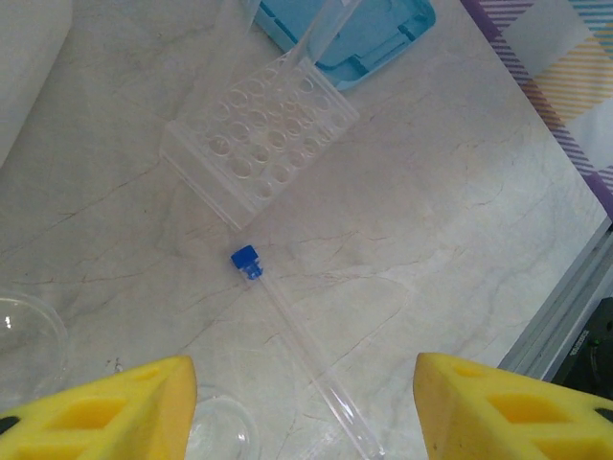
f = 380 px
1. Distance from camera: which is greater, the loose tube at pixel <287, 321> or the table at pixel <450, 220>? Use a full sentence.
When the loose tube at pixel <287, 321> and the table at pixel <450, 220> are compared by camera distance, the farther is the table.
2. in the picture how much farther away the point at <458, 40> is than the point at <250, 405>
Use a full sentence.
With the point at <250, 405> set to zero depth, the point at <458, 40> sits at 11 inches.
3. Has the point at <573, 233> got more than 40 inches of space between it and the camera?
no
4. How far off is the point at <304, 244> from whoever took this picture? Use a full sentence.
Relative to the camera, the point at <304, 244> sits at a depth of 11 inches.
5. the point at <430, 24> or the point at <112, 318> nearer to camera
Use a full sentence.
For the point at <430, 24> versus the point at <112, 318>, closer to the camera is the point at <112, 318>.
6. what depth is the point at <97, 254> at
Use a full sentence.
The point at <97, 254> is at a depth of 8 inches.
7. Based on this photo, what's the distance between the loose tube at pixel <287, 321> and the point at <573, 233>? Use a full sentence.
In the real scene, the loose tube at pixel <287, 321> and the point at <573, 233> are separated by 16 inches, point to point.
